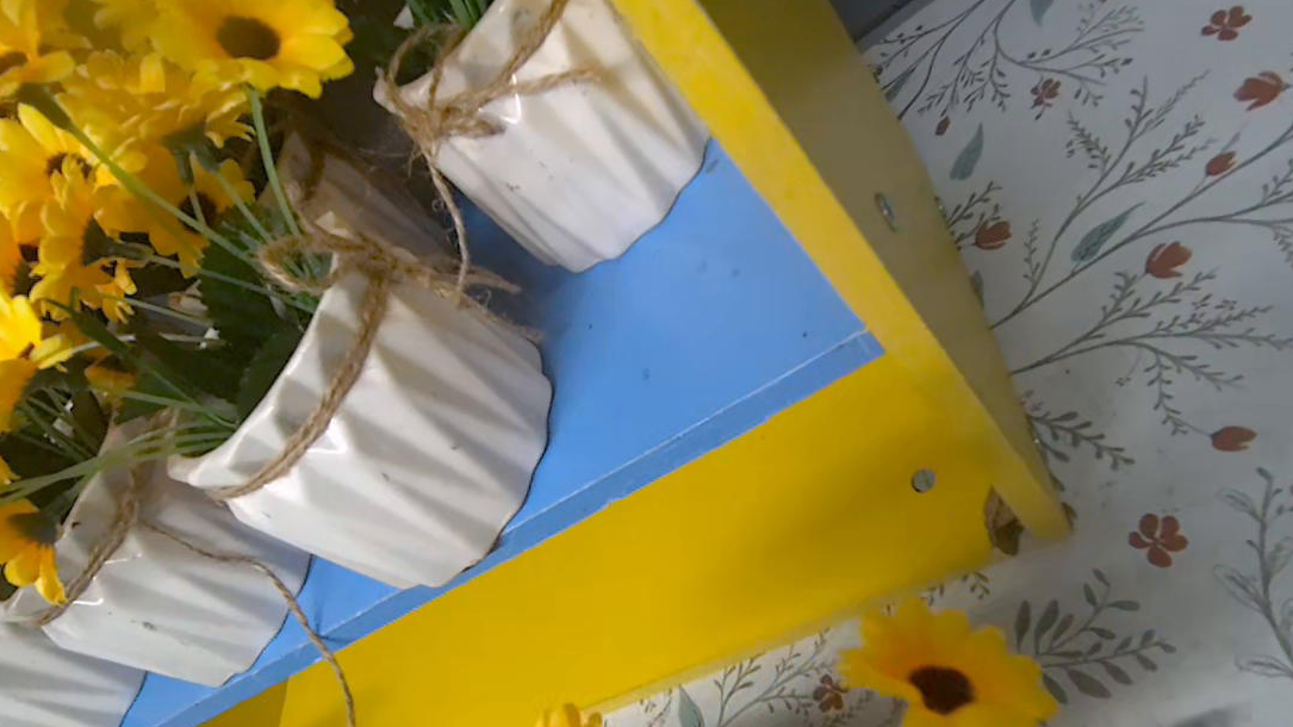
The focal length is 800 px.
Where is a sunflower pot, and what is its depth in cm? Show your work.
Location: (586, 159)
Edge pixels: (472, 27), (647, 229)
Apparent size = sqrt((647 - 472)**2 + (229 - 27)**2) = 267 px
Actual size ~ 7.8 cm
Distance = focal length * actual size / apparent size = 800 * 7.8 / 267 = 23.4 cm
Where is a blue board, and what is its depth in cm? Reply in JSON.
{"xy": [697, 331], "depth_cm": 24.3}
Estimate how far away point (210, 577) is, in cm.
29.7
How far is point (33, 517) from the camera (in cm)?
21.7
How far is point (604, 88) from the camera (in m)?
0.243
